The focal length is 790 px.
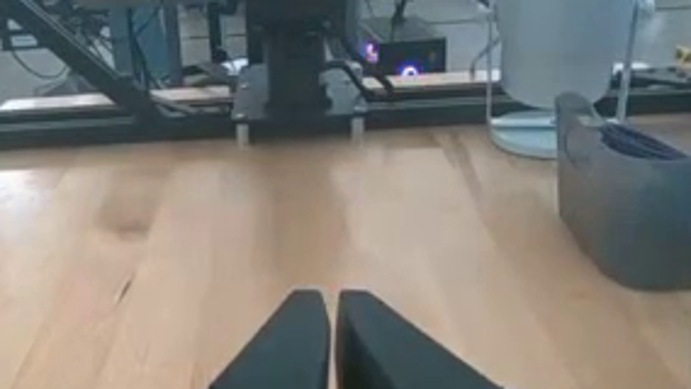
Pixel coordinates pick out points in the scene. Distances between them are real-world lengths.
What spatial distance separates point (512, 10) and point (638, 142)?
0.630ft

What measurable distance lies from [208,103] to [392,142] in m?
0.196

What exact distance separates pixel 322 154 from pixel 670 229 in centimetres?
32.2

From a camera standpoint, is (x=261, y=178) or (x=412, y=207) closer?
(x=412, y=207)

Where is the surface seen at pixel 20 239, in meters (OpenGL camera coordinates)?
(-0.236, -0.032, -0.548)

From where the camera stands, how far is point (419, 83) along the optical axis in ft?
2.837

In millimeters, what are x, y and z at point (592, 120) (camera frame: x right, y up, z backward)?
(162, 49, -553)

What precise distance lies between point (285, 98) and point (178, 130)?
0.354 feet

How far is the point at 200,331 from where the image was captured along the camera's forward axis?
1.431 ft

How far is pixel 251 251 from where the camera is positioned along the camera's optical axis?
0.528m

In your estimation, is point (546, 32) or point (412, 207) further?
point (546, 32)

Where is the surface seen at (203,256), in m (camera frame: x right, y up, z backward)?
(-0.096, -0.041, -0.521)

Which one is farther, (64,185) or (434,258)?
(64,185)

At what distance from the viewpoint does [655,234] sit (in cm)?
46.5

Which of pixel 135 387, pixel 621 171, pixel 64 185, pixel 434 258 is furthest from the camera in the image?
pixel 64 185

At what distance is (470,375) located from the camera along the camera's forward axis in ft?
0.276

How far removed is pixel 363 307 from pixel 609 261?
409 millimetres

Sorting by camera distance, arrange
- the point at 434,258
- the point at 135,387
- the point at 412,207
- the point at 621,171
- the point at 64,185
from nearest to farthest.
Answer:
the point at 135,387, the point at 621,171, the point at 434,258, the point at 412,207, the point at 64,185

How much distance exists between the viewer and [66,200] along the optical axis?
2.021ft

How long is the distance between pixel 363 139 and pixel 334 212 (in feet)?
0.554

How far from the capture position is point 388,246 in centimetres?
53.3

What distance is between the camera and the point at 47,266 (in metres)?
0.511

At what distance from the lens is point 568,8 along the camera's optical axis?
2.108 ft
